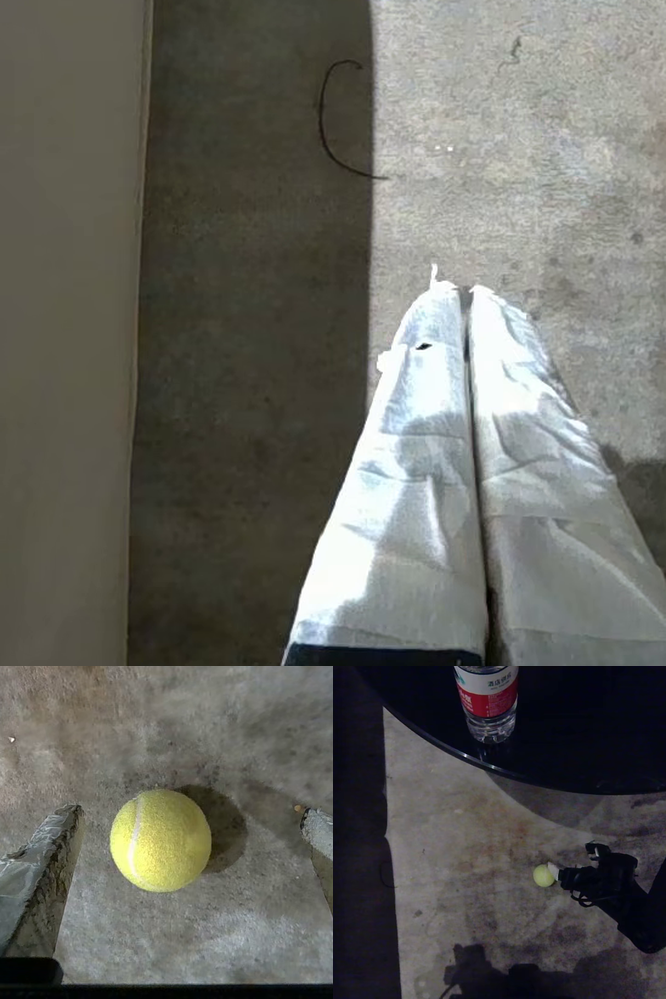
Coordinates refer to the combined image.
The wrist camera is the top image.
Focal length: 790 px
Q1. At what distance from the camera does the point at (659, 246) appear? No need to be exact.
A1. 0.58 metres

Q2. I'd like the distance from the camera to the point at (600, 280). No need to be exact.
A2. 0.59 metres

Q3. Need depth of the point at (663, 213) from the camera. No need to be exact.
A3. 0.58 metres

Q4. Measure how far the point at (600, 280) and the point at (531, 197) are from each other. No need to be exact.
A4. 0.08 metres

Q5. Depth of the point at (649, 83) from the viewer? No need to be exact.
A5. 0.59 metres

